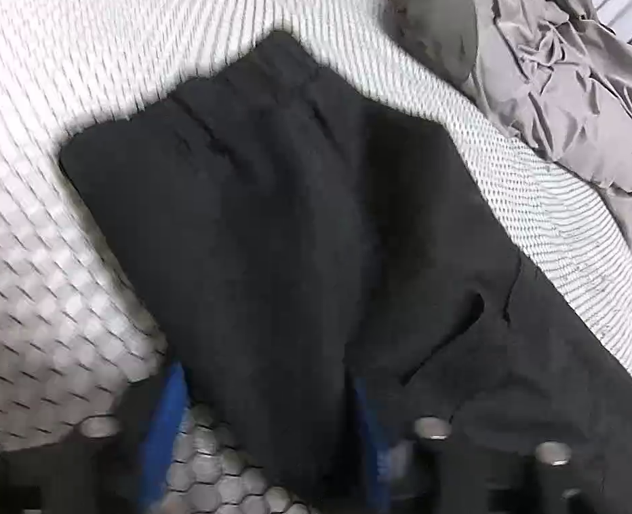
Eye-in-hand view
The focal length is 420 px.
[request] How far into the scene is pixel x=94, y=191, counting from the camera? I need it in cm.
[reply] 13.6 centimeters
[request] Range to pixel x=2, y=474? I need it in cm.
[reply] 5.6 centimeters
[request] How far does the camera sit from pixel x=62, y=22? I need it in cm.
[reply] 19.0 centimeters
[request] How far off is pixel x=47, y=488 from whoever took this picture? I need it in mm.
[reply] 55 millimeters
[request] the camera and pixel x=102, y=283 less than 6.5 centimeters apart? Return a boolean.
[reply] false
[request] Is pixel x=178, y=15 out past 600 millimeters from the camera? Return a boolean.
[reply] false
